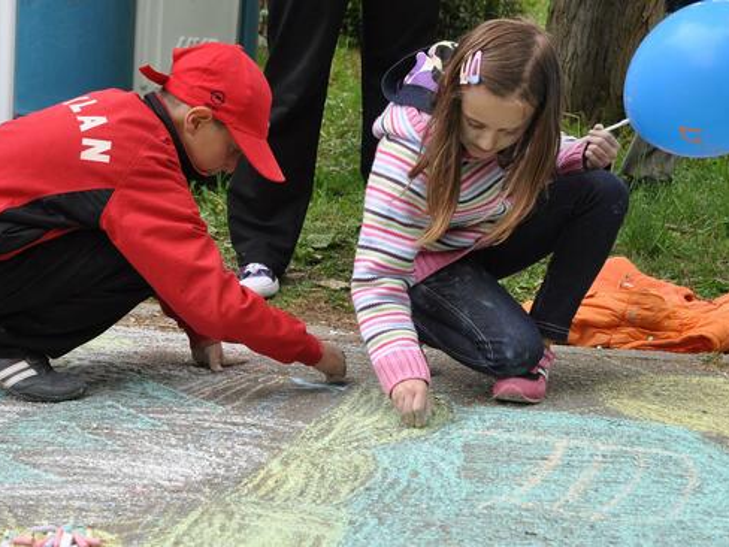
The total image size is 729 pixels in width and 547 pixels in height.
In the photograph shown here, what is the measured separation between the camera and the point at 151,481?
2.03m

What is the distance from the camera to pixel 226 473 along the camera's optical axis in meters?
2.08

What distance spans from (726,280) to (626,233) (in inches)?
17.1

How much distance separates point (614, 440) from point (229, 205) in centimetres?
169

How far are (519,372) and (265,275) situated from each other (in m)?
1.25

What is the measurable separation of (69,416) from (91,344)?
635mm

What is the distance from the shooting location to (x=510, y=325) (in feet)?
8.41

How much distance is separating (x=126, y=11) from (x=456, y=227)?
2.57m

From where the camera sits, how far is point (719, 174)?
5.40 meters

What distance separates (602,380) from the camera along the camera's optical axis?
9.20ft

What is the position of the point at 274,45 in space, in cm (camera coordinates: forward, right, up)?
(359, -25, 64)

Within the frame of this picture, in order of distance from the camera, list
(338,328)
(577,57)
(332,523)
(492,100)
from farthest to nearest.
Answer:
(577,57) > (338,328) > (492,100) > (332,523)

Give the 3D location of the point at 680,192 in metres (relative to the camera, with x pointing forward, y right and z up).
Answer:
(5.00, 1.24, 0.32)

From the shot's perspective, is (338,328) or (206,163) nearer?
(206,163)

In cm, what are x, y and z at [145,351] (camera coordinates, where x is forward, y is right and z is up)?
(296, -50, -18)

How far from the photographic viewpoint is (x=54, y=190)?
92.4 inches

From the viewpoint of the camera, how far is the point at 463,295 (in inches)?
104

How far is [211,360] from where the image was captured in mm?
2770

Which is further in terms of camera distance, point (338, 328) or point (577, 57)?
point (577, 57)

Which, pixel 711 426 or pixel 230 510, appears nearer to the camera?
pixel 230 510

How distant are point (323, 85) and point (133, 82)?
1.55m

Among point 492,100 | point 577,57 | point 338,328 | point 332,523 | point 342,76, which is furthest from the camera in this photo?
point 342,76

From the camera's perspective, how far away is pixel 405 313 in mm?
2481
